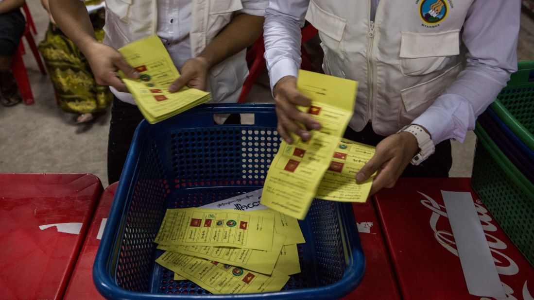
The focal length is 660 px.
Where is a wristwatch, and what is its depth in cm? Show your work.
Position in the image: (421, 142)
Opposite edges: (413, 124), (425, 158)
Span in the image = √((425 − 413)² + (158 − 124)²) = 36 px
Actual span ≈ 5.3 cm
Depth = focal length × actual span ÷ span in the image = 660 × 5.3 ÷ 36 = 97.2 cm
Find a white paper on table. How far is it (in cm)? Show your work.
Position in the image: (472, 246)
Opposite edges: (453, 191), (490, 296)
Span in the image = √((490 − 453)² + (296 − 191)²) = 111 px
Actual span ≈ 17.6 cm
Depth = focal length × actual span ÷ span in the image = 660 × 17.6 ÷ 111 = 104.6 cm
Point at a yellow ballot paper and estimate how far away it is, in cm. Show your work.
Position in the image: (313, 152)
Opposite edges: (281, 212), (338, 77)
Span in the image = √((338 − 281)² + (212 − 77)²) = 147 px
Actual span ≈ 21.2 cm
Depth = focal length × actual span ÷ span in the image = 660 × 21.2 ÷ 147 = 95.2 cm
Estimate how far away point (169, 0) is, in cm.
110.8
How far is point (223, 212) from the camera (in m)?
1.099
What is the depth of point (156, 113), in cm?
100.9
